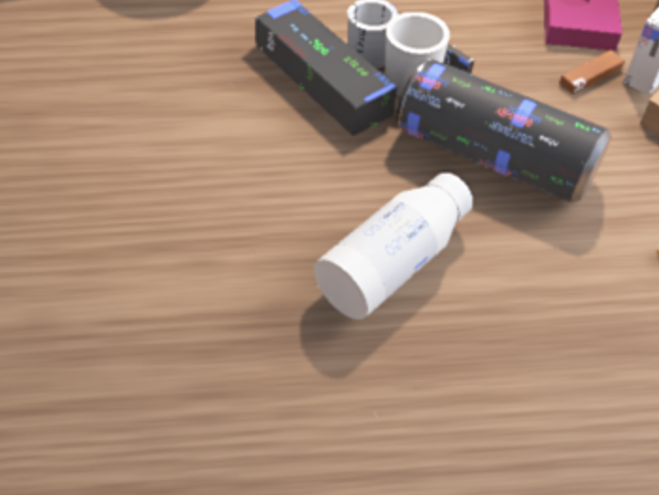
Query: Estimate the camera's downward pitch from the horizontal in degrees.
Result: 52
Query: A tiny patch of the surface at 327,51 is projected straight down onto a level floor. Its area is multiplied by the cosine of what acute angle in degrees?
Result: 0
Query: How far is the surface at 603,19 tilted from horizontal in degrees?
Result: 0
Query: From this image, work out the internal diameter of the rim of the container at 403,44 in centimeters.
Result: 3.8
